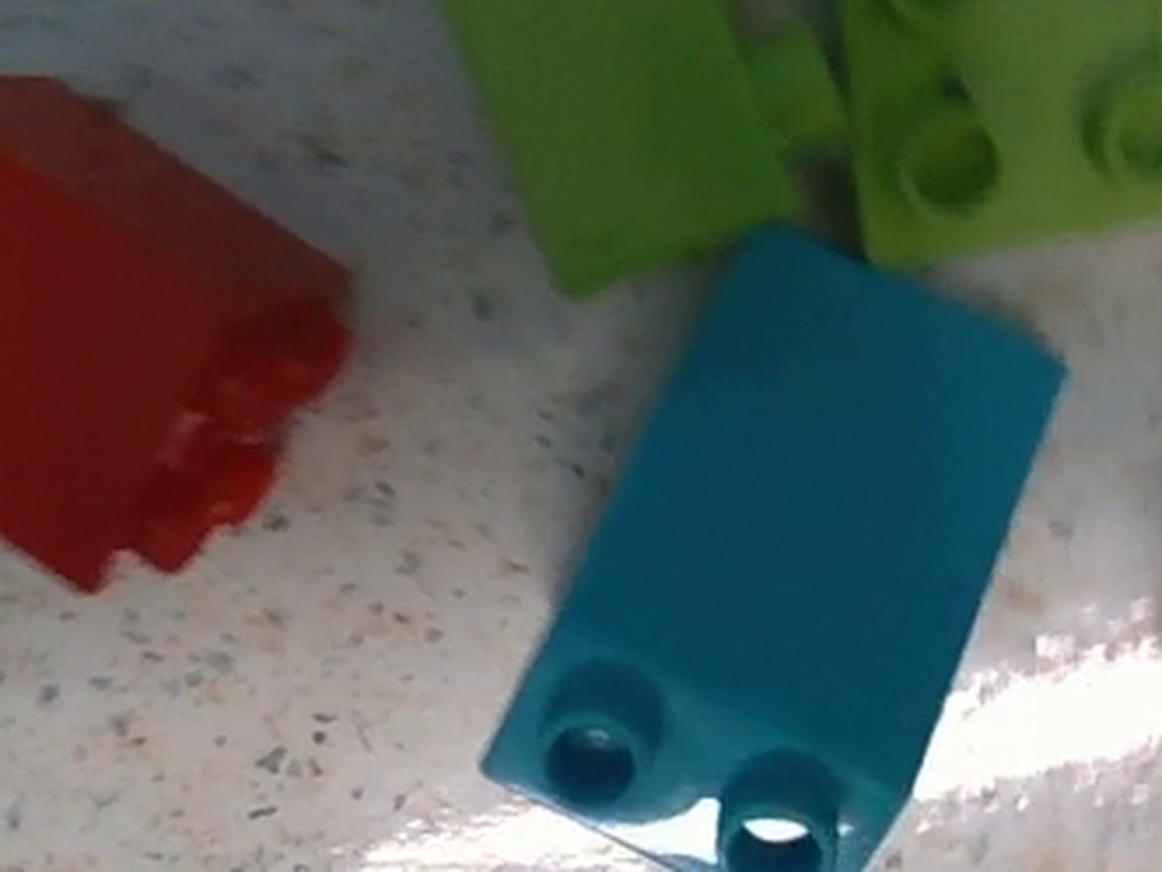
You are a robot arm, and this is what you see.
Along its longest axis, how long is the broader blue brick seen at (740,681)? A rough figure will do. Say it as you would aloud.
two inches

Is the broader blue brick seen at (740,681) small enough across to fit a 0.5 inches opening?
nope

